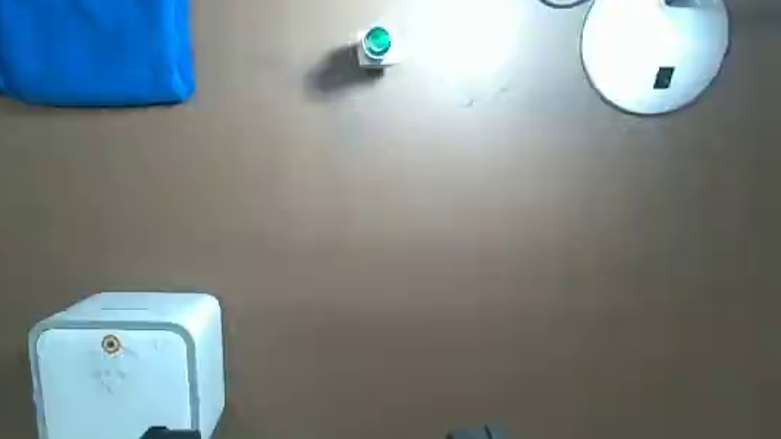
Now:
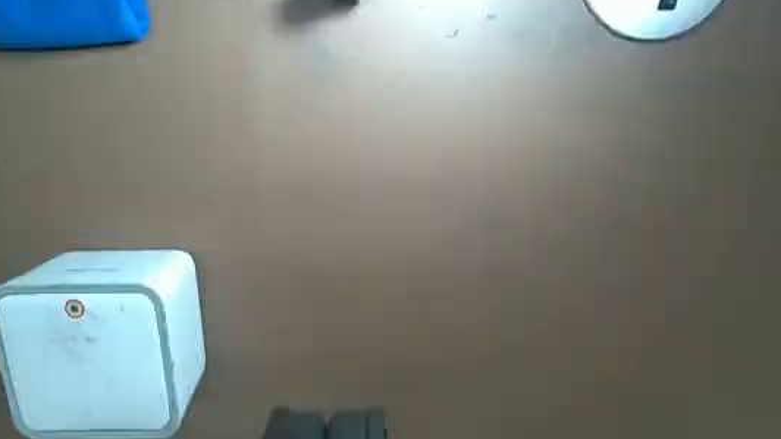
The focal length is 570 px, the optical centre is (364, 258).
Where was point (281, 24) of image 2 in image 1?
[314, 91]
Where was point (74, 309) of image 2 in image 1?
[110, 344]
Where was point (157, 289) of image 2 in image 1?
[189, 329]
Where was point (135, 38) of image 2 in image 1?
[181, 99]
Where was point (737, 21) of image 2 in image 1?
[725, 100]
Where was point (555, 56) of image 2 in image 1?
[561, 126]
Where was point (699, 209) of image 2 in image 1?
[696, 269]
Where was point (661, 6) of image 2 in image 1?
[657, 85]
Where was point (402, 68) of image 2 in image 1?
[422, 133]
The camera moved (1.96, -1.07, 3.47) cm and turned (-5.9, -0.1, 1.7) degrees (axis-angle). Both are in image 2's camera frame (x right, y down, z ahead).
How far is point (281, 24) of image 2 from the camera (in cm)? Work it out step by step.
In image 1: (314, 91)
Lens distortion: small
Without the rotation = (314, 91) rotated by (5.9, 0.1, -1.7) degrees = (307, 27)
Parallax in x = 307 - 281 = 26 px
Pixels from centre = 307 - 364 = -57 px
Depth = (focal length · move right - pixels from centre · move ahead) / parallax = (570 · 1.96 - (-57) · 3.47) / 26 = (1117.2 - (-197.79)) / 26 = 1314.99 / 26 = 50.6 cm
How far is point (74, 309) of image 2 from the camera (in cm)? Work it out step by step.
In image 1: (110, 344)
Lens distortion: small
Without the rotation = (110, 344) rotated by (5.9, 0.1, -1.7) degrees = (116, 292)
Parallax in x = 116 - 74 = 42 px
Pixels from centre = 116 - 364 = -248 px
Depth = (focal length · move right - pixels from centre · move ahead) / parallax = (570 · 1.96 - (-248) · 3.47) / 42 = (1117.2 - (-860.56)) / 42 = 1977.76 / 42 = 47.1 cm
